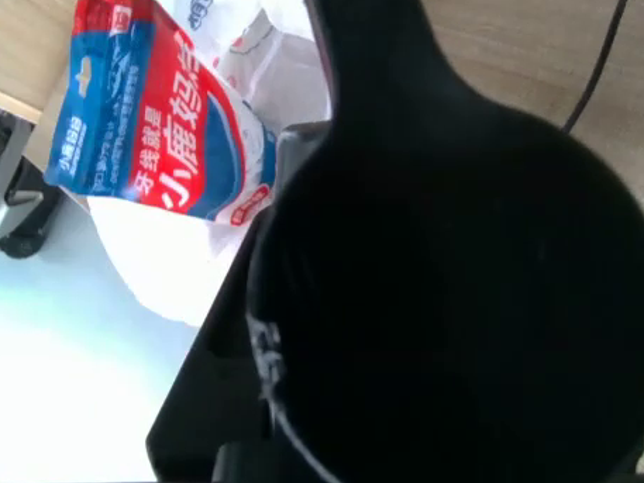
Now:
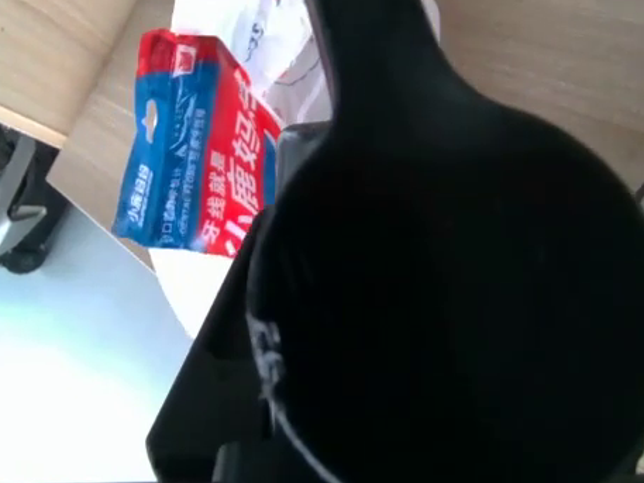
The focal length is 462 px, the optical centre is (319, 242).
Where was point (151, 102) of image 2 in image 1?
[86, 58]
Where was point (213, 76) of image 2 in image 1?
[148, 35]
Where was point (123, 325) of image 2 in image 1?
[118, 308]
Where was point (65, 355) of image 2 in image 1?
[62, 337]
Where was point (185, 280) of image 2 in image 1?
[125, 234]
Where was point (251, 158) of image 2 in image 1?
[191, 117]
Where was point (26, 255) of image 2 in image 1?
[23, 240]
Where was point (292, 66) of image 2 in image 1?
[245, 35]
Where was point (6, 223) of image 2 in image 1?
[3, 207]
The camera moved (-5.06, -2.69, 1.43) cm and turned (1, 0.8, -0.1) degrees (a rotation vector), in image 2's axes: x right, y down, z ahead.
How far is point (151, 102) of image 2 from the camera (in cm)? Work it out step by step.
In image 1: (86, 58)
Lens distortion: small
Corrected for the turn = (86, 58) rotated by (-1, -0.8, 0.1) degrees = (80, 66)
Disparity in x = 80 − 151 = -71 px
Pixels from centre = 80 − 319 = -239 px
Depth = (focal length × move right − pixels from centre × move ahead) ÷ disparity = (462 × (-5.06) − (-239) × 1.43) ÷ (-71) = (-2337.72 − (-341.77)) ÷ (-71) = -1995.95 ÷ (-71) = 28.1 cm
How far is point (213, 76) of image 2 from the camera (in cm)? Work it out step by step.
In image 1: (148, 35)
Lens distortion: small
Corrected for the turn = (148, 35) rotated by (-1, -0.8, 0.1) degrees = (142, 43)
Disparity in x = 142 − 213 = -71 px
Pixels from centre = 142 − 319 = -177 px
Depth = (focal length × move right − pixels from centre × move ahead) ÷ disparity = (462 × (-5.06) − (-177) × 1.43) ÷ (-71) = (-2337.72 − (-253.11)) ÷ (-71) = -2084.61 ÷ (-71) = 29.4 cm
